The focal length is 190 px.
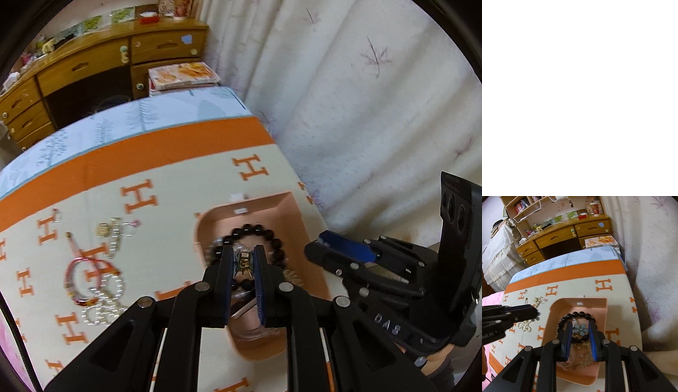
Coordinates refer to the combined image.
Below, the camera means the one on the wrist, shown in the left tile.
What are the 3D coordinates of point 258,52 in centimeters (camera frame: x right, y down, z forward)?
(5.9, -48.0, 43.7)

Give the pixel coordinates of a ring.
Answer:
[55,215]

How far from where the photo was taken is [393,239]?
0.453 feet

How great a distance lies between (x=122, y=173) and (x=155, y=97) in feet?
0.658

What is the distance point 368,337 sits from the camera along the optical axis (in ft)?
0.139

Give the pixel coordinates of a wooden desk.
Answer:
(90,69)

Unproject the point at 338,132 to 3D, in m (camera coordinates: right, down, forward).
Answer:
(0.192, -0.140, 0.307)

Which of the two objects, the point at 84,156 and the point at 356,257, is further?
the point at 84,156

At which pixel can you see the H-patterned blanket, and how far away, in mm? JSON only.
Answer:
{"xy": [181, 181], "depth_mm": 252}

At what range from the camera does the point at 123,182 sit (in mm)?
228

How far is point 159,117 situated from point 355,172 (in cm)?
42.0

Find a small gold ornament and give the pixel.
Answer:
(245,263)

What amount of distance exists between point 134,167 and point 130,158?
20mm

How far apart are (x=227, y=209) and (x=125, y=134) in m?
0.230

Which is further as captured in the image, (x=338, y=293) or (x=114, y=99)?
(x=114, y=99)

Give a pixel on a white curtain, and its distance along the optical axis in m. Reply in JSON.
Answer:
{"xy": [361, 121], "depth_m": 0.259}

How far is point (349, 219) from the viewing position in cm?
30.9

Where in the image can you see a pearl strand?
[103,305]

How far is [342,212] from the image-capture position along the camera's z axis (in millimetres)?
320

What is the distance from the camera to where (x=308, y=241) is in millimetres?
211

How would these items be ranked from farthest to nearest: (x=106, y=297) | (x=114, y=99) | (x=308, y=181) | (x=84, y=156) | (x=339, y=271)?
(x=114, y=99) > (x=308, y=181) > (x=84, y=156) > (x=106, y=297) > (x=339, y=271)

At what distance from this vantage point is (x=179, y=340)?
4.4cm

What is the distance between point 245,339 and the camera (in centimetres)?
17.5
